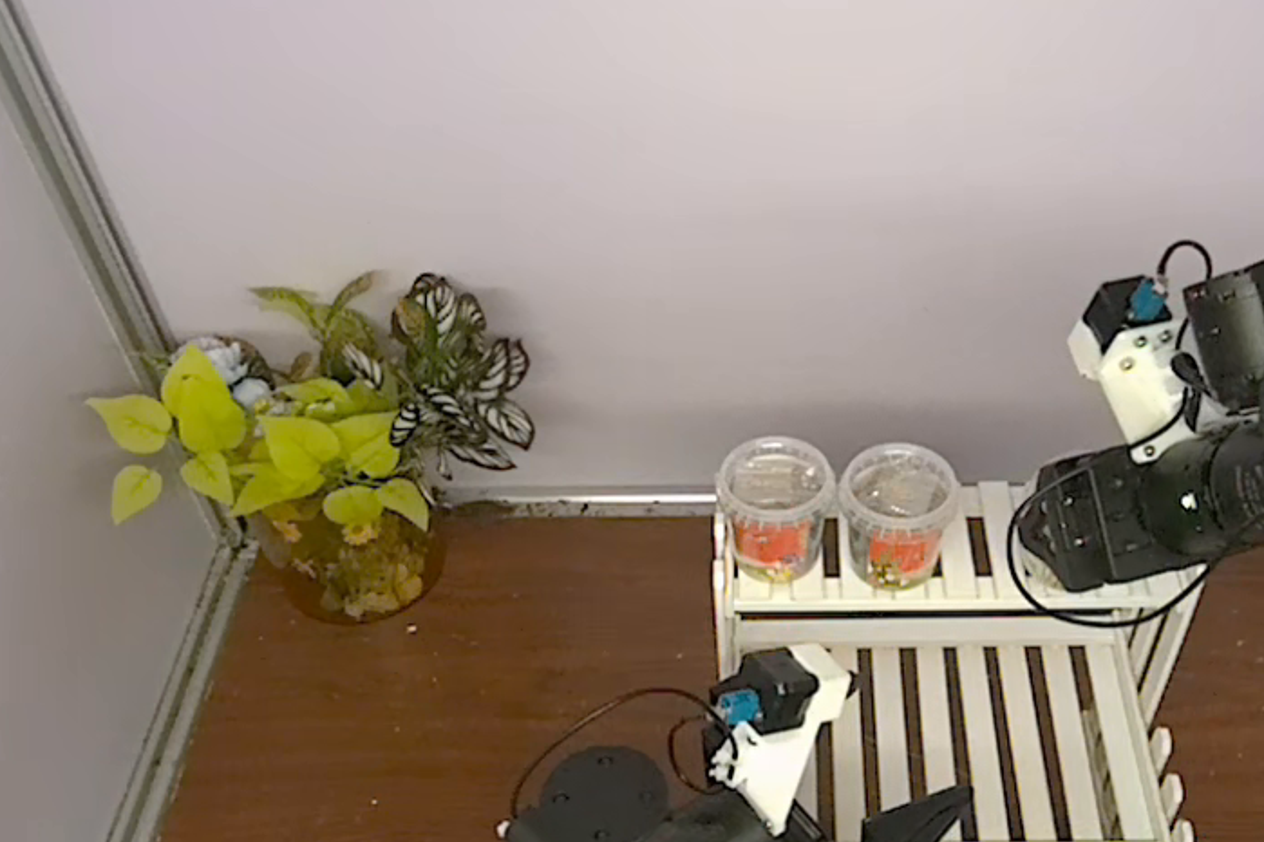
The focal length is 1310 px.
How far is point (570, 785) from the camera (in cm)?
58.3
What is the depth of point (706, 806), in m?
0.657
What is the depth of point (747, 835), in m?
0.650
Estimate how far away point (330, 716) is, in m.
1.106
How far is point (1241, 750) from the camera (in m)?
1.065
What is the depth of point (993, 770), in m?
0.893
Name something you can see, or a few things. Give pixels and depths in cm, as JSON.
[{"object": "clear container red seeds", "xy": [776, 490], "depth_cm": 76.8}, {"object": "green potted plant", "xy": [335, 450], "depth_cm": 97.8}]
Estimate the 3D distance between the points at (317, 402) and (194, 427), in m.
0.101
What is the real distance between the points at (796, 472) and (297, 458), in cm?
40.4
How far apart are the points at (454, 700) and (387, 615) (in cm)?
11.1
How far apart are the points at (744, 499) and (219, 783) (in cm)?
57.1
